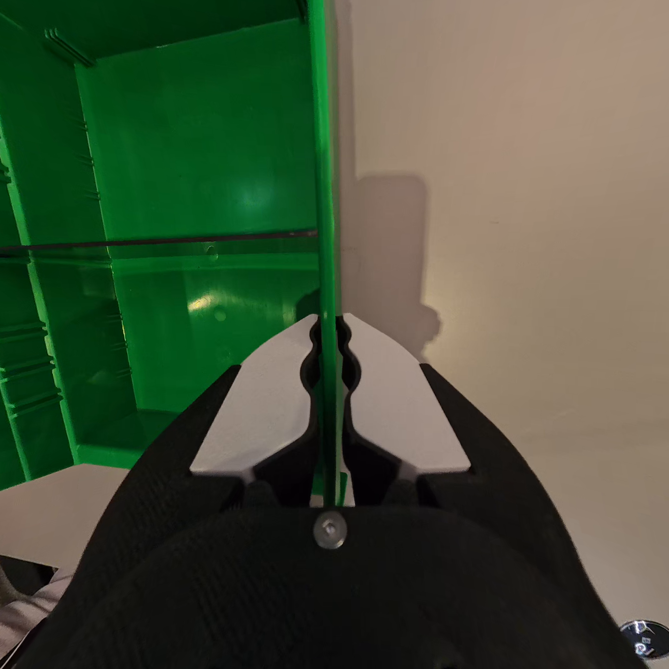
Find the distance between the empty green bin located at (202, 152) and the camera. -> about 18.2 cm
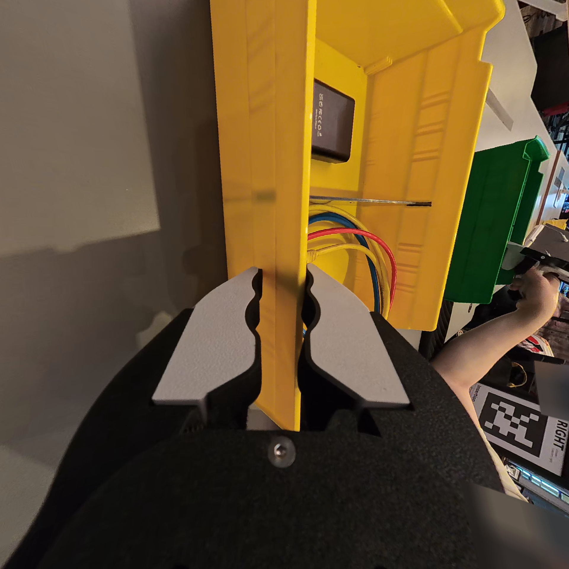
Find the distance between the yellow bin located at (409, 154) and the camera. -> about 24.4 cm
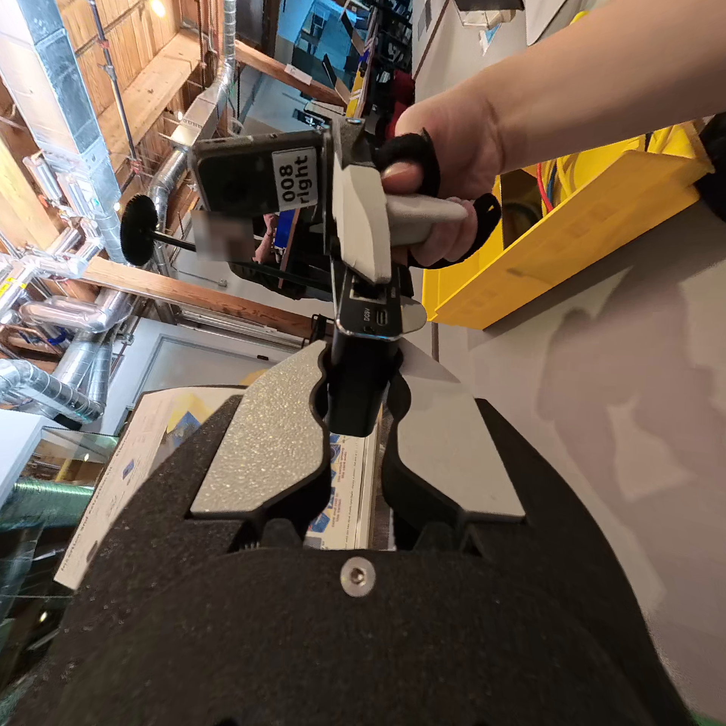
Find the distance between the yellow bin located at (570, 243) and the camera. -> about 30.1 cm
